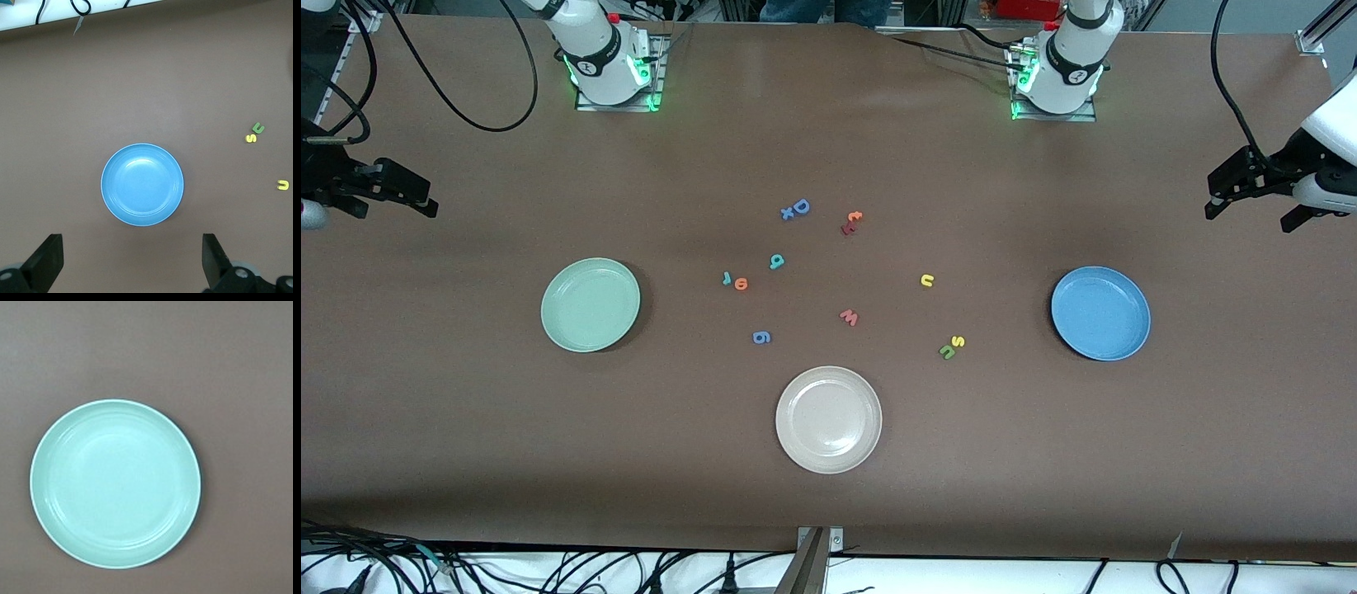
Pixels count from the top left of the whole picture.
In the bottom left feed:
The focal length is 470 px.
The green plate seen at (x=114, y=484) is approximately 0.20 m in width.
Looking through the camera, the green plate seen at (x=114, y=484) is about 0.56 m away.
